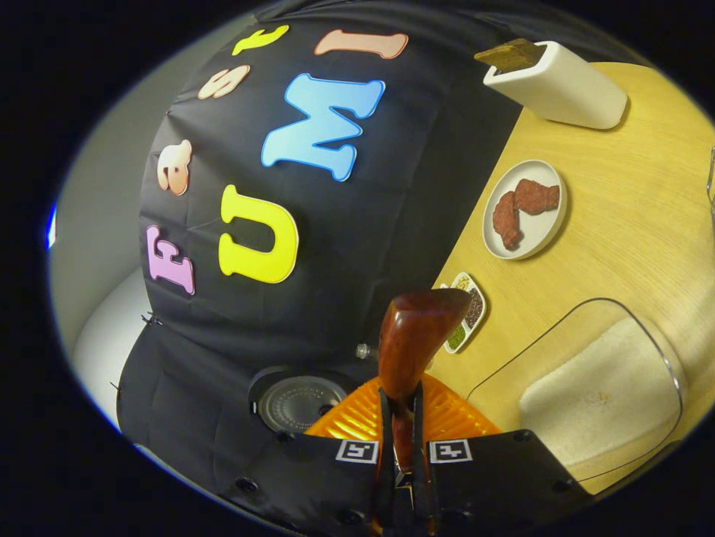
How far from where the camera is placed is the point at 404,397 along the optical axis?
0.322 feet

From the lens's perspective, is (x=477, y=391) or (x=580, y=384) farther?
(x=477, y=391)

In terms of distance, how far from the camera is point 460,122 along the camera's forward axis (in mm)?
486

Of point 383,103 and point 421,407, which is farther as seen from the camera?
point 383,103

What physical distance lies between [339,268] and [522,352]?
1.918 ft

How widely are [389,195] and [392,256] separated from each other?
0.209 meters

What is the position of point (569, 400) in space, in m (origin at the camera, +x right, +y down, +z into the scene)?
(0.232, 0.177, 0.146)

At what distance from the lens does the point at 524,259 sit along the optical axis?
32.5cm

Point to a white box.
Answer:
(559, 82)

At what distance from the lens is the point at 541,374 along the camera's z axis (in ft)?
0.697

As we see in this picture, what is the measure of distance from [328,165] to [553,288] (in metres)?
0.621

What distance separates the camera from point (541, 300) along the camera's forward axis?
263 millimetres

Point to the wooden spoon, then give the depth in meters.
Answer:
(413, 336), 0.082 meters

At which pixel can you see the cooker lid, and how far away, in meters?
(298, 403), 0.457 meters

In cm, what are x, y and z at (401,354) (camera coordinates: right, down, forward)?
(1.6, 3.9, 8.7)

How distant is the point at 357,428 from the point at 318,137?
708 mm

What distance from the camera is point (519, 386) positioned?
24.3 cm

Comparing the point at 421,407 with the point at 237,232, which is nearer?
the point at 421,407

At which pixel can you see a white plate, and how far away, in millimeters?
[525, 209], 321 millimeters

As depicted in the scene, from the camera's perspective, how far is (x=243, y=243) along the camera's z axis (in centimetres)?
76.8

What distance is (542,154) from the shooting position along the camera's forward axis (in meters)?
0.301

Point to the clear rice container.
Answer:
[599,387]
